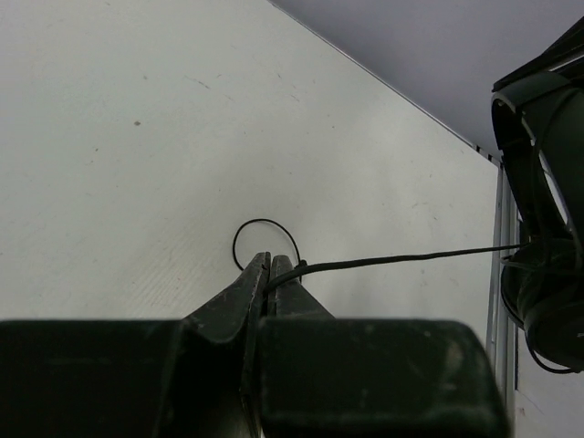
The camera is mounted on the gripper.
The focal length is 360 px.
Operator: Which of these two is further from the camera: the spot at x=449, y=47, the headphones at pixel x=543, y=275?
Robot: the spot at x=449, y=47
Operator: Report the depth value at the spot at x=111, y=156. Report lengths in mm.
Robot: 355mm
Operator: Range to the spot at x=174, y=22 (mm)?
Robot: 492mm
